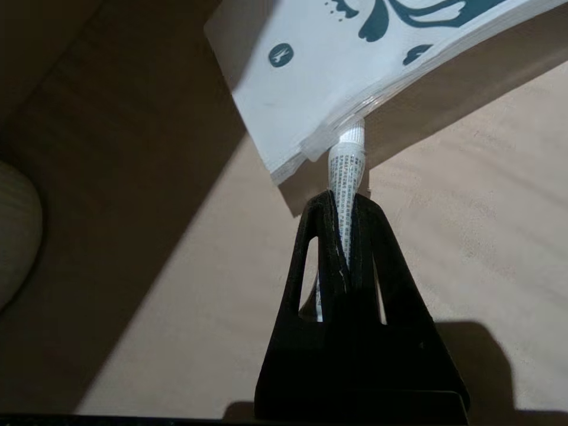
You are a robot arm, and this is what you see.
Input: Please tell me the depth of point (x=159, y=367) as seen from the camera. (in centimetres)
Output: approximately 15.1 cm
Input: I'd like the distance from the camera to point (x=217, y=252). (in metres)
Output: approximately 0.163 m
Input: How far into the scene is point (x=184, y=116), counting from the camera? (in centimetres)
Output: approximately 19.7 cm
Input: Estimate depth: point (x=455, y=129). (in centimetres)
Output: approximately 15.5 cm
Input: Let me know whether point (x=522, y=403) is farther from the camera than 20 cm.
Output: no
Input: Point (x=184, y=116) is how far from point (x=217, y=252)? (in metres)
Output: approximately 0.076 m
